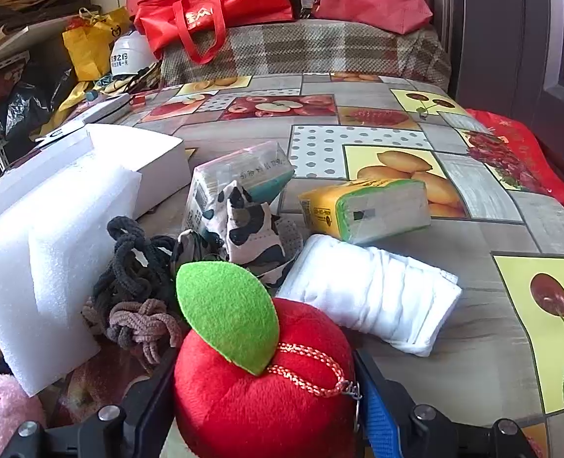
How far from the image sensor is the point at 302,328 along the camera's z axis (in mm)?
91

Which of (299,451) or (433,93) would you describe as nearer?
(299,451)

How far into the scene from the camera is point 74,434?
54 mm

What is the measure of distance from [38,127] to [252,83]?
3.001ft

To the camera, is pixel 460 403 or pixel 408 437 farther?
pixel 460 403

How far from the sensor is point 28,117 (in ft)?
2.500

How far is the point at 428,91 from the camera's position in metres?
0.481

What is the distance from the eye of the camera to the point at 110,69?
82.1cm

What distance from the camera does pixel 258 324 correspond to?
0.085 metres

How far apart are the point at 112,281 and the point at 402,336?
5.34 inches

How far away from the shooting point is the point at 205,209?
0.133 meters

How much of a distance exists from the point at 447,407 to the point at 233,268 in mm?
114

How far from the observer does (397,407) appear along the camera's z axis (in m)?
0.071

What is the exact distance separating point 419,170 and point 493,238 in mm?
101

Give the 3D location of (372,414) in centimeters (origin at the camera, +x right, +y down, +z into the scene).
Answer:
(2.9, 5.5, 7.7)

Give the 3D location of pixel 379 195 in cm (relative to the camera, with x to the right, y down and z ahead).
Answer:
(4.6, -1.7, 14.0)

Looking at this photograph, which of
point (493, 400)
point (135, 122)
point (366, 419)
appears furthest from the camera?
point (135, 122)

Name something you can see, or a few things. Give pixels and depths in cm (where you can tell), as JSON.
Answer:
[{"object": "bead chain", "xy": [326, 392]}, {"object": "open white box", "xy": [143, 152], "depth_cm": 30.4}, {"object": "table", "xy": [492, 334], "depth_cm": 13.2}, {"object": "knotted ropes", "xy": [138, 314]}, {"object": "plush apple", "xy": [266, 408], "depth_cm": 7.2}]
